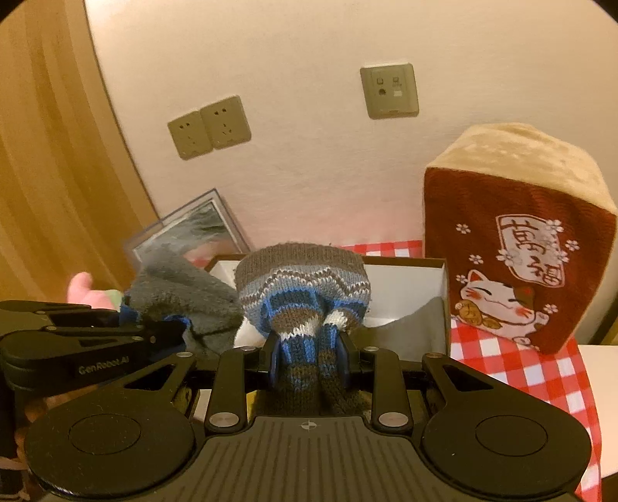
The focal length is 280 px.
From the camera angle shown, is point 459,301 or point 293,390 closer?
point 293,390

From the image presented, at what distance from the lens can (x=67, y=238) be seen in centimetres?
39.2

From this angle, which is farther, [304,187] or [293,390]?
[304,187]

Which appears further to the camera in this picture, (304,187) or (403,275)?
(304,187)

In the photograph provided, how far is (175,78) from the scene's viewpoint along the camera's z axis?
421mm

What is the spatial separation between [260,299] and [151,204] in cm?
61.0

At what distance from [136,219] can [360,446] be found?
668 mm

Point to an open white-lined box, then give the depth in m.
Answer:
[406, 270], 0.340 m

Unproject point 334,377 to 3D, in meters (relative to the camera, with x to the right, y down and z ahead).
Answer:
(0.011, 0.045, 0.111)

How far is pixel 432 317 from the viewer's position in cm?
30.6

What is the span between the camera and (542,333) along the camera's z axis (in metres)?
0.266

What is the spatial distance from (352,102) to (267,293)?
1.305 ft

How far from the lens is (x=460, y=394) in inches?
2.41

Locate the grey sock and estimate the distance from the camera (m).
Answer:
(182, 294), 0.199 m

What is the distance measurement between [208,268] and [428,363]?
1.304 ft

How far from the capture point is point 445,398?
6.1cm

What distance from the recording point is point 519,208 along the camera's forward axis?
22.2cm

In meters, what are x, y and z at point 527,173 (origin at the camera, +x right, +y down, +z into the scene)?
(0.214, -0.091, 0.209)

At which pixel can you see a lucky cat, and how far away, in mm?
(518, 247), 245 mm

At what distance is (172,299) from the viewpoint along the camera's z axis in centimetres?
19.3
